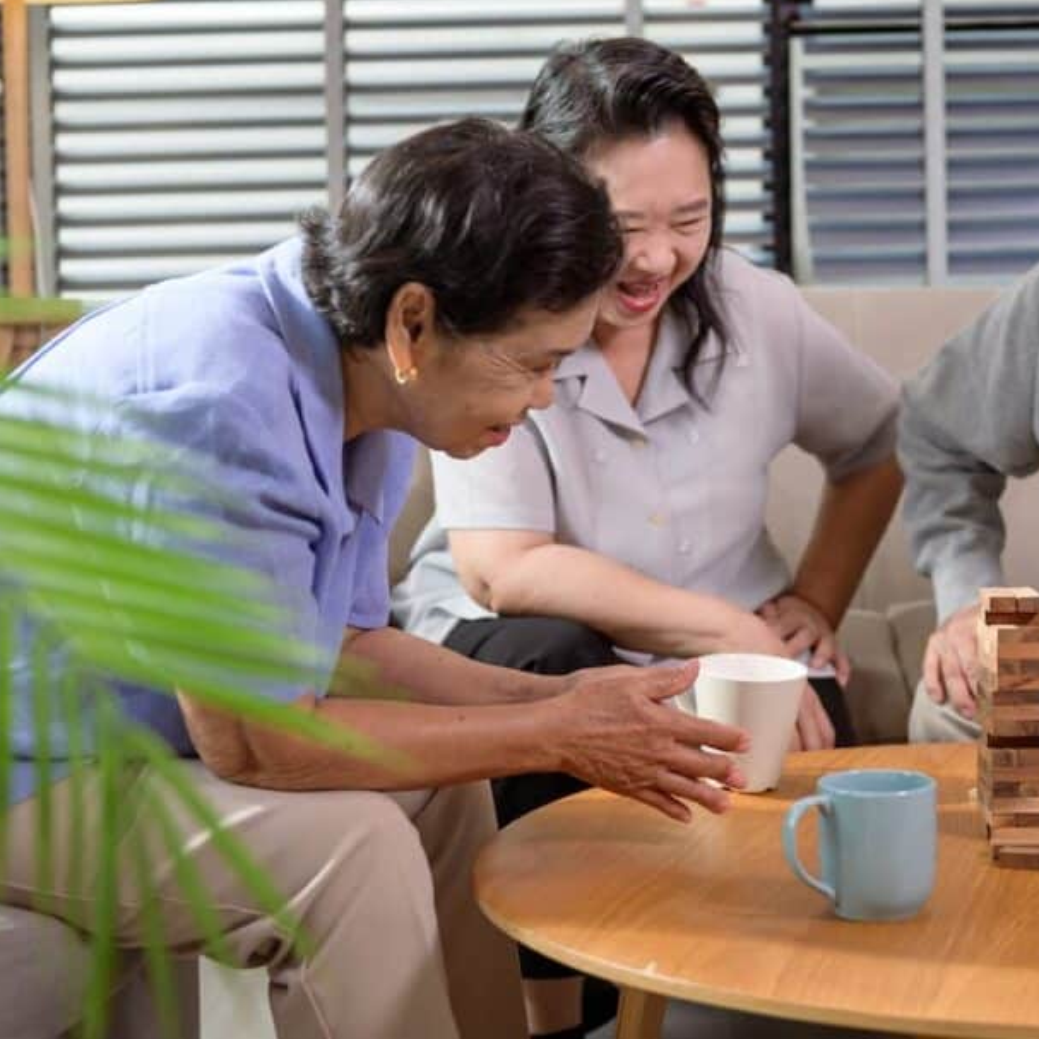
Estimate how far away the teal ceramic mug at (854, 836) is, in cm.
242.6
